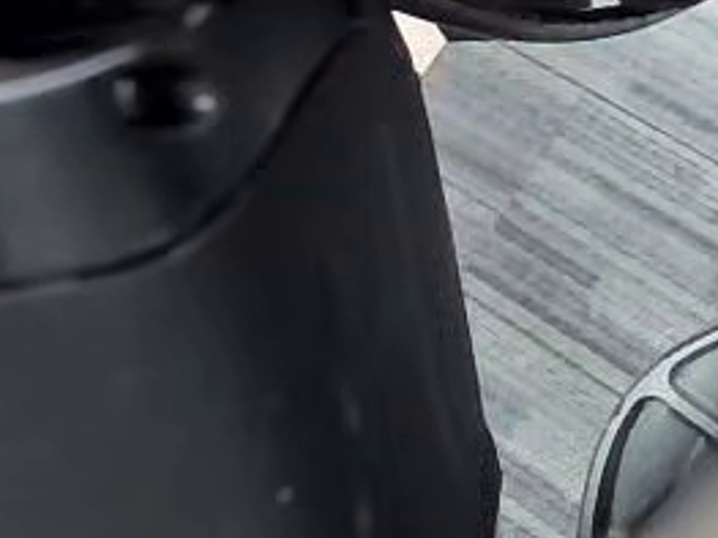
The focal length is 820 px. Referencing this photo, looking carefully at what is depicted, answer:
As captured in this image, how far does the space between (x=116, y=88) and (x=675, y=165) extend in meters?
0.561

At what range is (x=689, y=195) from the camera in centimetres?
54.7

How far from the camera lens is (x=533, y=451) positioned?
1.814 feet

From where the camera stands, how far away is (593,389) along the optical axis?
54.6cm

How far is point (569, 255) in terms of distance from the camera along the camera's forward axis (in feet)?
1.866

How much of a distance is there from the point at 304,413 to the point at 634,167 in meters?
0.547

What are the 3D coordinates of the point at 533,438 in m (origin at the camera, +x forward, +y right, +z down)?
(0.554, 0.117, 0.114)

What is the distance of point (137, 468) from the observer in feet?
0.191

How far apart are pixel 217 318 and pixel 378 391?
0.018 m

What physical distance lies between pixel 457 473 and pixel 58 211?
45 mm

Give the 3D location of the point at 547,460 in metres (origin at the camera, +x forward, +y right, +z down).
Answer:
(0.548, 0.125, 0.128)

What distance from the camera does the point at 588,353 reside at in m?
0.552

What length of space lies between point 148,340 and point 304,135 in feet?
0.055

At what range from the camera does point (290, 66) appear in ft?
0.189

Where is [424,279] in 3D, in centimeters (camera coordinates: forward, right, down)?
(7.5, 0.6, 0.1)

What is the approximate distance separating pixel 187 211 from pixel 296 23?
16 millimetres

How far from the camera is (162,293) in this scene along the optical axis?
0.053 meters

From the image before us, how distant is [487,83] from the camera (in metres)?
0.617
